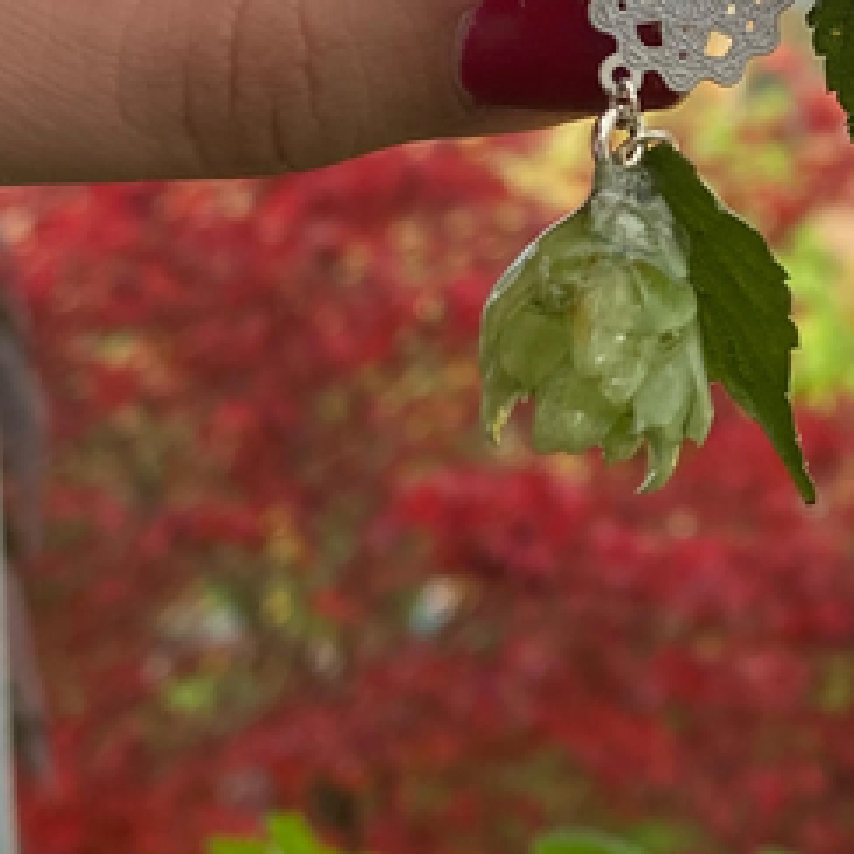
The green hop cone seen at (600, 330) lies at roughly 0.176 m from the camera.
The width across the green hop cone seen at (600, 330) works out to 0.015 m.
